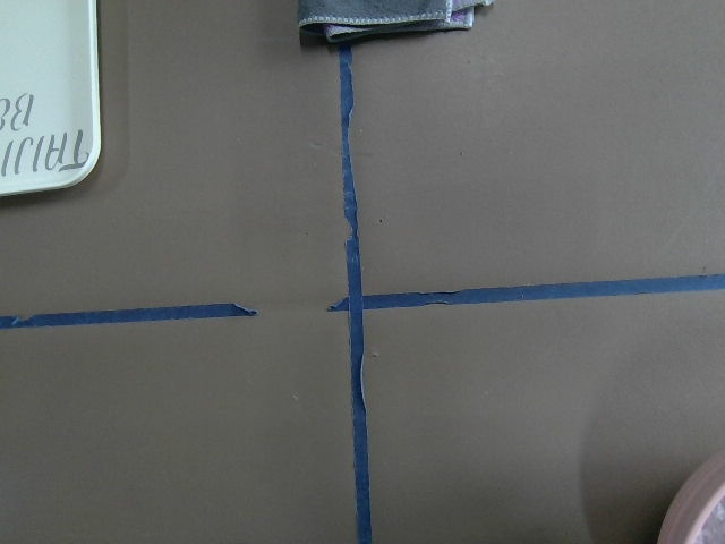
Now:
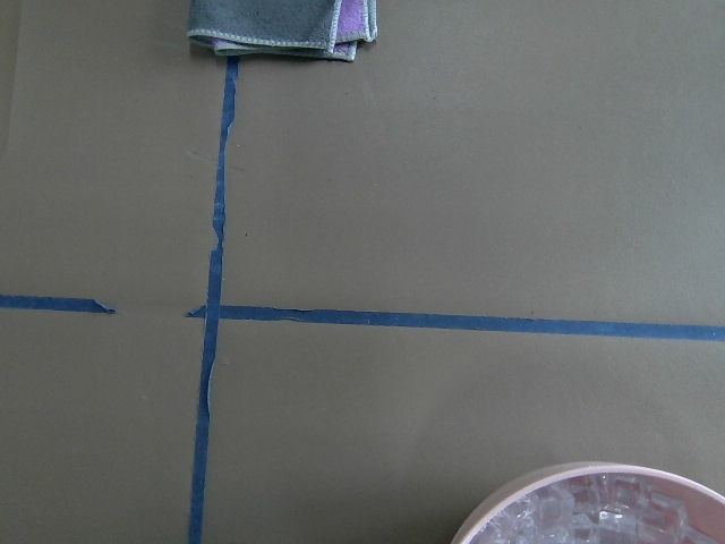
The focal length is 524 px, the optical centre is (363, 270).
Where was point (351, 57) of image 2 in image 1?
[469, 24]
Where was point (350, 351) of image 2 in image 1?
[506, 330]
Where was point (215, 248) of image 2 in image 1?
[351, 238]
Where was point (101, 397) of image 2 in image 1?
[252, 401]
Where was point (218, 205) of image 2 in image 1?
[348, 194]
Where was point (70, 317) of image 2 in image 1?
[212, 324]
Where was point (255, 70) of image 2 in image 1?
[369, 52]
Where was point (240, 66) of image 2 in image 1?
[353, 50]
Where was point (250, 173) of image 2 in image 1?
[378, 158]
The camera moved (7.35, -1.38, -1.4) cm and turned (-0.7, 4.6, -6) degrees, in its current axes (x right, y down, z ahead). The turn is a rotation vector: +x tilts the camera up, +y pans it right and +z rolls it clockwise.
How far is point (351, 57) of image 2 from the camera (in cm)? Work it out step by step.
Same point in image 1: (469, 24)
Lens distortion: small
With the camera's turn undone = (469, 24) rotated by (0.7, -4.6, 6) degrees = (451, 30)
Shift in x = 451 - 351 = 100 px
Pixels from centre = 451 - 363 = 88 px
Depth = (focal length · move right - pixels from centre · move ahead) / shift = (524 · 7.35 - 88 · (-1.4)) / 100 = (3851.4 - (-123.2)) / 100 = 3974.6 / 100 = 39.7 cm
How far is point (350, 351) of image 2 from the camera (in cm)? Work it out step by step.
Same point in image 1: (506, 330)
Lens distortion: small
With the camera's turn undone = (506, 330) rotated by (0.7, -4.6, 6) degrees = (455, 335)
Shift in x = 455 - 350 = 105 px
Pixels from centre = 455 - 363 = 92 px
Depth = (focal length · move right - pixels from centre · move ahead) / shift = (524 · 7.35 - 92 · (-1.4)) / 105 = (3851.4 - (-128.8)) / 105 = 3980.2 / 105 = 37.9 cm
